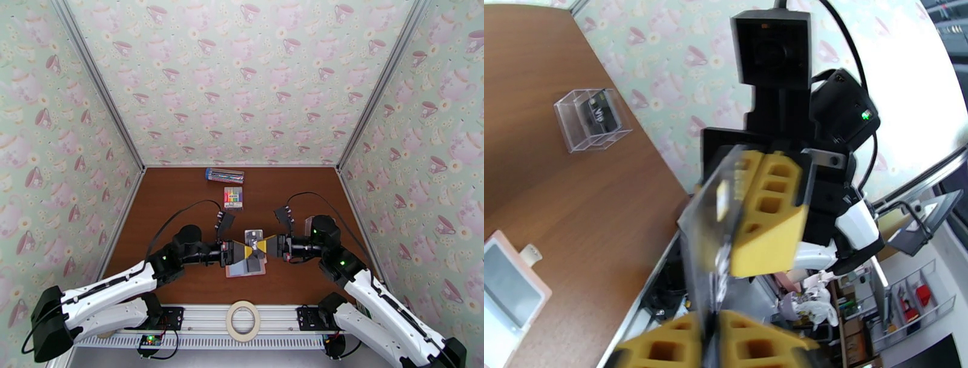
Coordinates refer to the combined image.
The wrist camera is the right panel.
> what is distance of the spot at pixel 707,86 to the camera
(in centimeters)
I'd say 59.5 cm.
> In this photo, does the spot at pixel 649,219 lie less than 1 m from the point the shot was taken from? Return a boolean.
true
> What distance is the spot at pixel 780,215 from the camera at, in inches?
It's about 3.9 in away.
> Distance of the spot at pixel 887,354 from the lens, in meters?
Approximately 2.128 m.
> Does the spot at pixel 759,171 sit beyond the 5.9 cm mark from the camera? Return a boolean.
true
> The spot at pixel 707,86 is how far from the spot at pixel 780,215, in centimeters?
Looks like 56.6 cm.
